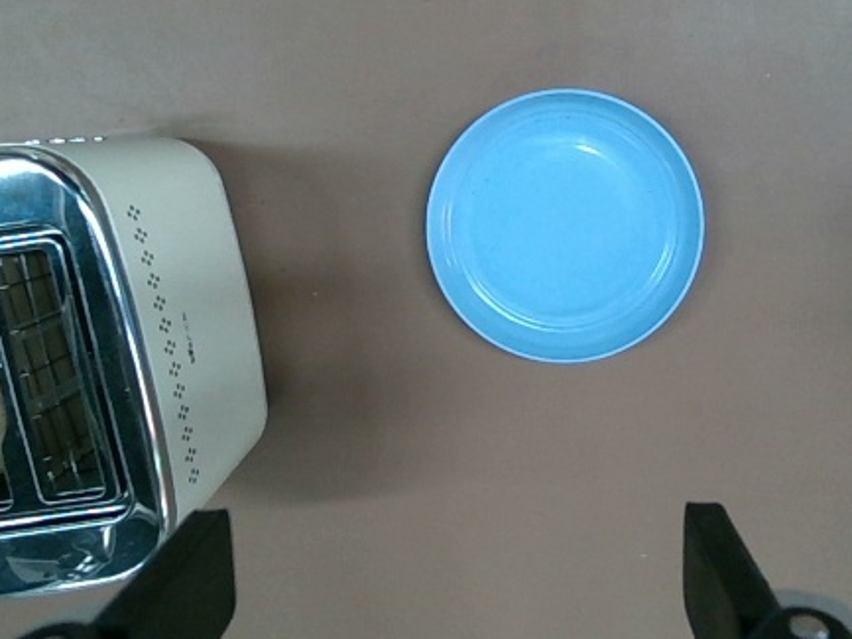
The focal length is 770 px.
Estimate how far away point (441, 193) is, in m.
0.546
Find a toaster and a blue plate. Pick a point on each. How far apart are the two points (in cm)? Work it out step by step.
Toaster: at (87, 250), depth ≈ 39.1 cm
Blue plate: at (565, 207), depth ≈ 55.8 cm
Gap in the image plane ≈ 26.0 cm
Depth gap = 55.8 − 39.1 = 16.7 cm
Total distance = √(gap in the image plane² + depth gap²) = √(26.0² + 16.7²) = 30.9 cm
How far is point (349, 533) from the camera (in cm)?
60.8
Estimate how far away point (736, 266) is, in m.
0.571
